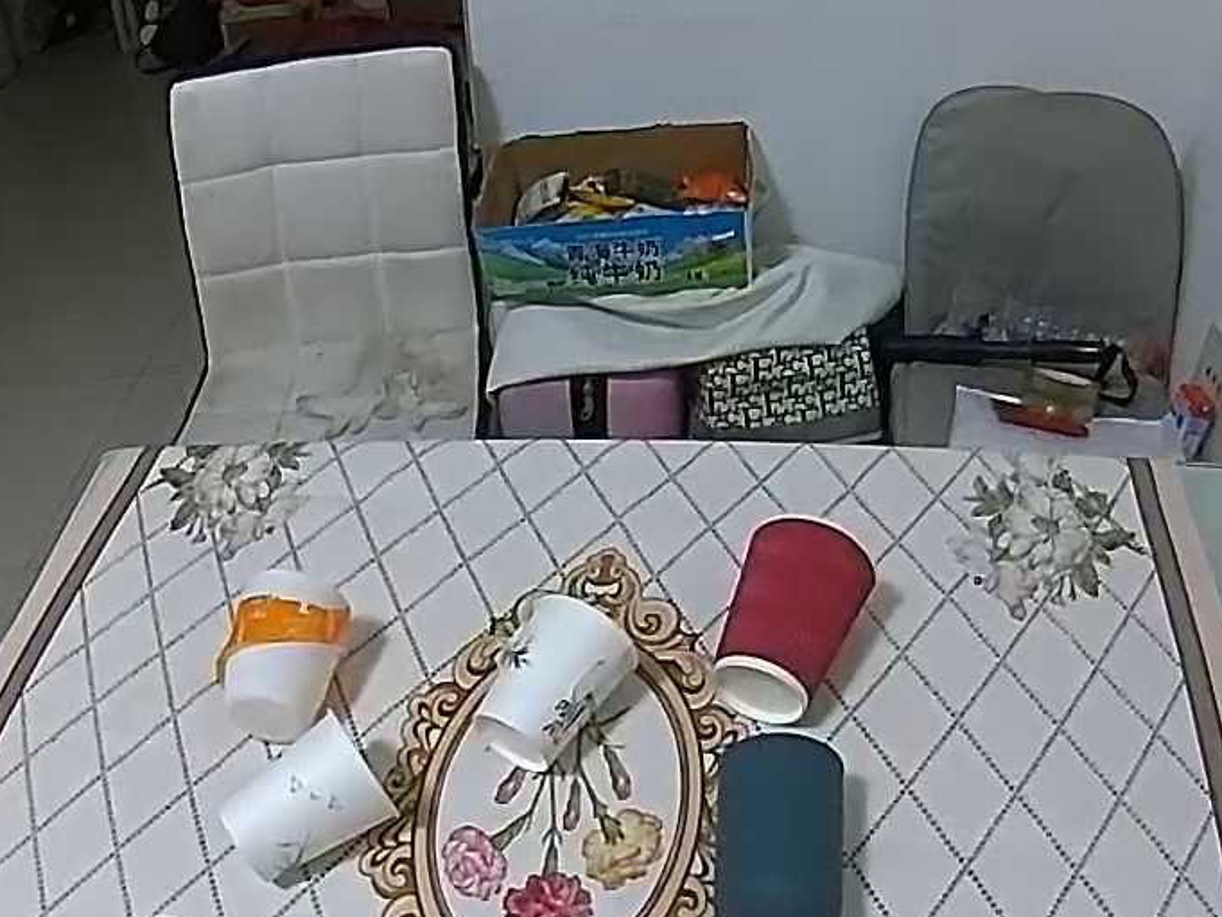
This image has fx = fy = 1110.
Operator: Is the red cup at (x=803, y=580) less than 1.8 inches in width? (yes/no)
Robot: No
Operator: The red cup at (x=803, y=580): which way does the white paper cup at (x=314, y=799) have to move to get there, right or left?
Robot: Right
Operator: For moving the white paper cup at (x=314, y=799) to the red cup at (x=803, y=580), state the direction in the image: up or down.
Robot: Up
